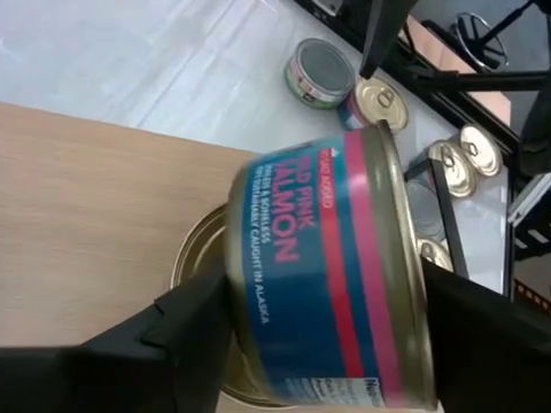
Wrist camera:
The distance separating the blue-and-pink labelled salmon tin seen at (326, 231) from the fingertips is 1.2 inches.
